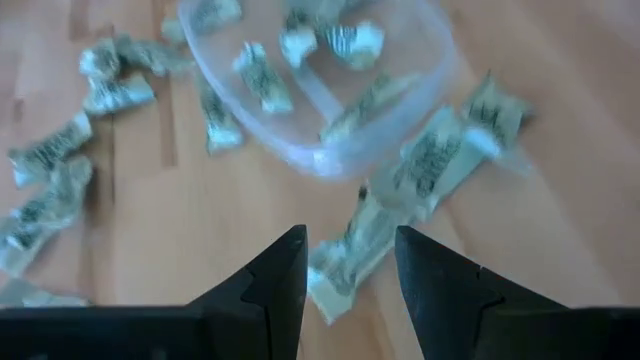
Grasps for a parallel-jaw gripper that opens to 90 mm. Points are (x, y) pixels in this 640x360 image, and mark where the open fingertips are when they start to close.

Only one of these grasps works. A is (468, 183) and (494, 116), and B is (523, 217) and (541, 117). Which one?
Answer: A

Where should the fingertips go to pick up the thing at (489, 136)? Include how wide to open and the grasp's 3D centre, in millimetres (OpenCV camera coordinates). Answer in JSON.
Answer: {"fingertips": [[476, 181], [487, 121]], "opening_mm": 33, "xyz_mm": [73, -15, 148]}

